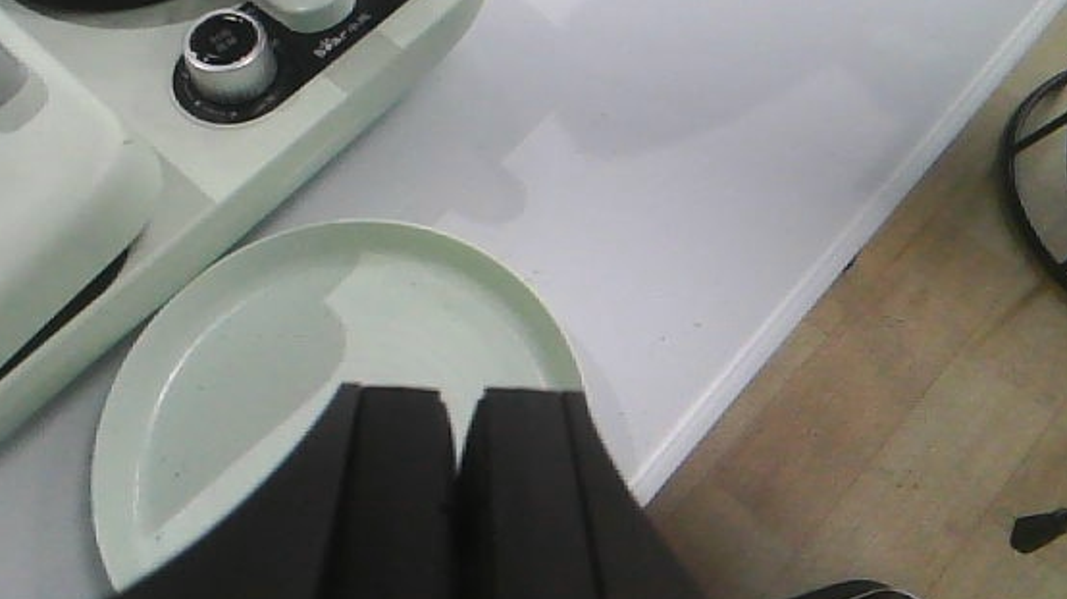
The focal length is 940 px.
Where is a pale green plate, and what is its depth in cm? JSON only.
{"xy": [291, 345], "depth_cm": 38.3}
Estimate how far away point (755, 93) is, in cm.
44.5
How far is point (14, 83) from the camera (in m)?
0.311
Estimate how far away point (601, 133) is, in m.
0.437
